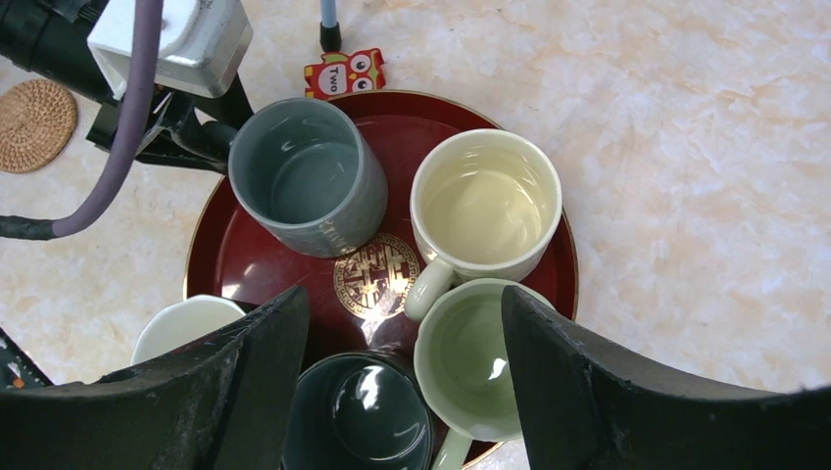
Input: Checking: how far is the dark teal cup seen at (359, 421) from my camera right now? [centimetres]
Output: 30.9 cm
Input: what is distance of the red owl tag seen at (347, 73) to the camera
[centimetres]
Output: 36.7 cm
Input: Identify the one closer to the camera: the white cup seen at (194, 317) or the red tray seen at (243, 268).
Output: The white cup
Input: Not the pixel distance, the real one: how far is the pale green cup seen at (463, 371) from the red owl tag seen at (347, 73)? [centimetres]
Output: 26.4 cm
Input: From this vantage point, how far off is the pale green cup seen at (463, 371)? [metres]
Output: 0.266 m
